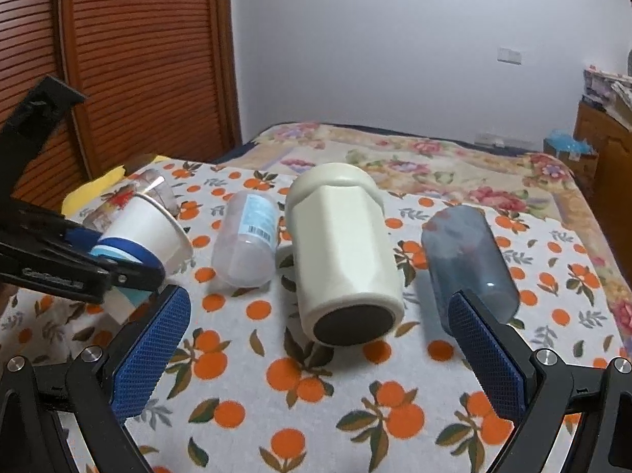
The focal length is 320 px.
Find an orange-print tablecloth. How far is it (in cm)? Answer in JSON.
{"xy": [379, 411], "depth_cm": 16.7}
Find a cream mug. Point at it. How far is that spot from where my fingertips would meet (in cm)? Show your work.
Where the fingertips would meet: at (322, 284), depth ≈ 12.9 cm
Cream mug: at (343, 253), depth ≈ 20.0 cm
Ahead = object depth - fingertip depth = 20.0 - 12.9 = 7.1 cm
Right of the fingertips ≈ 1.4 cm
Down from the fingertips ≈ -0.1 cm
Total distance = sqrt(ahead^2 + right^2 + down^2) = sqrt(7.1^2 + 1.4^2 + (-0.1)^2) = 7.2 cm
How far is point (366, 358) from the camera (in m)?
0.20
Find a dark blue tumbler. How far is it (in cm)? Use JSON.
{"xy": [468, 258], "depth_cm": 21.4}
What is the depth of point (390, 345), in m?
0.21
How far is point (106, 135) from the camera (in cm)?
76.1
